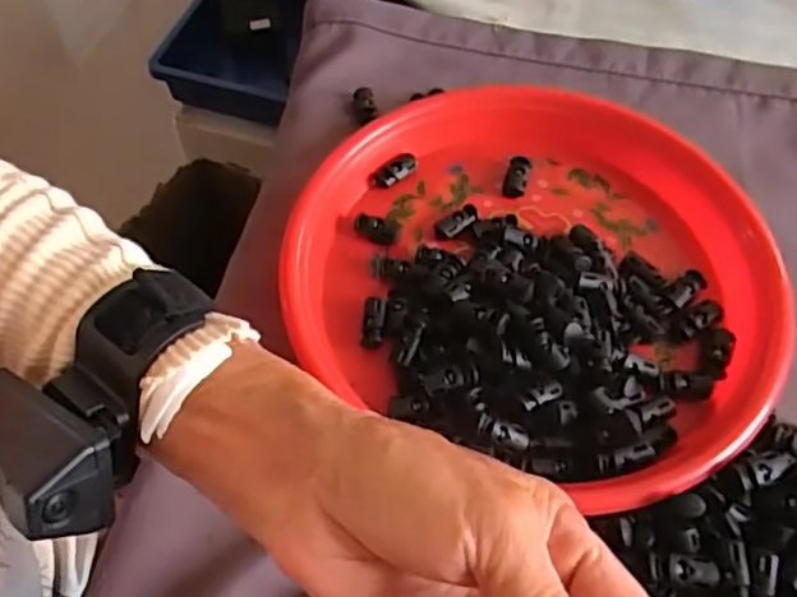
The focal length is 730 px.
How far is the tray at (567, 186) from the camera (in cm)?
39.9
